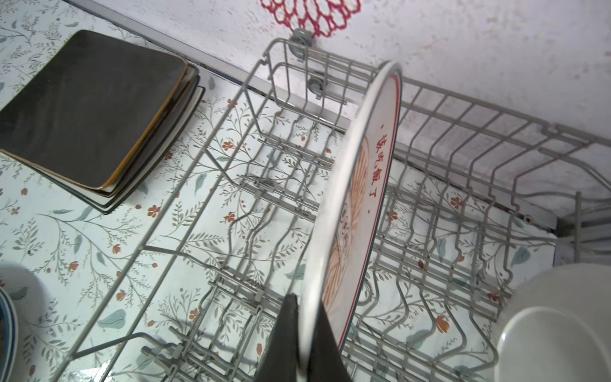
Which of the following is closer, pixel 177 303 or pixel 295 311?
pixel 295 311

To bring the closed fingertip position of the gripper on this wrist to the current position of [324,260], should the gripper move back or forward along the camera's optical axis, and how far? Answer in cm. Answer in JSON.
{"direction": "back", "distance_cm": 2.3}

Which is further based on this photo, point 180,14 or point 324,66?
point 180,14

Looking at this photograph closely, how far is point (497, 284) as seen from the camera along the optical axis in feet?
0.83

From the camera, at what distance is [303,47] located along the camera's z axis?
0.29 meters

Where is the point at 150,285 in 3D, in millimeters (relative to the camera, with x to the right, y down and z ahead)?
(-191, 117, 266)

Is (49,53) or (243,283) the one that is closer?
(243,283)

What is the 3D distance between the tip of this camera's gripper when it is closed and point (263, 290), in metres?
0.18

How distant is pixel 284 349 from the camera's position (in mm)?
63

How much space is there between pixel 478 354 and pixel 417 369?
70 millimetres

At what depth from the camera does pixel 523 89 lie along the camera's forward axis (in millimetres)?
221

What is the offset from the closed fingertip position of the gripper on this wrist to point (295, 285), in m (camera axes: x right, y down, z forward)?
(-0.009, 0.063, 0.166)

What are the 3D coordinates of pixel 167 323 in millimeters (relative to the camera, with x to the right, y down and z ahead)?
(-160, 152, 251)

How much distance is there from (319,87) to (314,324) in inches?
12.31

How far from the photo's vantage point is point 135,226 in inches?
11.44

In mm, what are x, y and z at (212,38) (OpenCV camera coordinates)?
(-168, -255, 394)

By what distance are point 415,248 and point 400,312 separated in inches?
2.89

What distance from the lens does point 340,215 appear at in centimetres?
7.4

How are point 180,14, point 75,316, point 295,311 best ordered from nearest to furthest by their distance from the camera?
point 295,311 < point 75,316 < point 180,14

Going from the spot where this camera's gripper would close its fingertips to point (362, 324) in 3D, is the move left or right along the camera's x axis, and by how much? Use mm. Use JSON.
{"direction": "right", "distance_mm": 68}

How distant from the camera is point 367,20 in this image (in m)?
0.24

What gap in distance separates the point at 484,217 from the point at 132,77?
51.5 cm

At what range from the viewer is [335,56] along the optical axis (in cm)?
27.8

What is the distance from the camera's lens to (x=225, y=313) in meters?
0.25

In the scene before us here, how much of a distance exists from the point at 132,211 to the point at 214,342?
199 millimetres

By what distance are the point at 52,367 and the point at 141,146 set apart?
0.821 feet

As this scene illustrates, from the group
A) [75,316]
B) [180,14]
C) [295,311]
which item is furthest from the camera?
[180,14]
